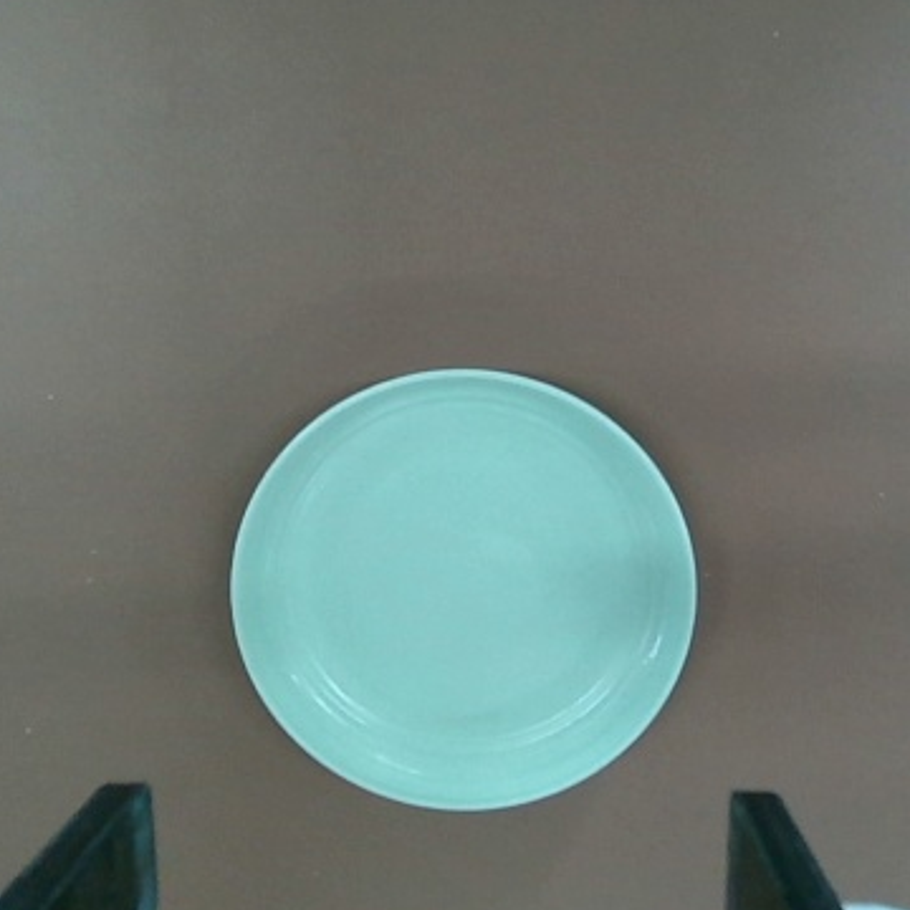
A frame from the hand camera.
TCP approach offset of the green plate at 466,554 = 10.8 inches
